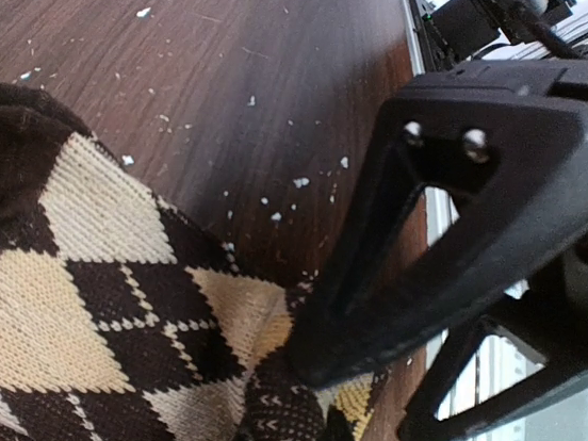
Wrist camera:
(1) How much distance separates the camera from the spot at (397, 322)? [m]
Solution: Roughly 0.064 m.
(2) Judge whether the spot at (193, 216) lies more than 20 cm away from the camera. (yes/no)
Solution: No.
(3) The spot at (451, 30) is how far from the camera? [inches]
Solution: Roughly 12.0 in.
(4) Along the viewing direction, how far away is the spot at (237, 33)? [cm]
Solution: Roughly 15.8 cm.
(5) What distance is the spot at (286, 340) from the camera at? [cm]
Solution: Roughly 8.3 cm.
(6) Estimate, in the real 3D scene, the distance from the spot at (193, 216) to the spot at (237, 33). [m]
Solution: Roughly 0.101 m.
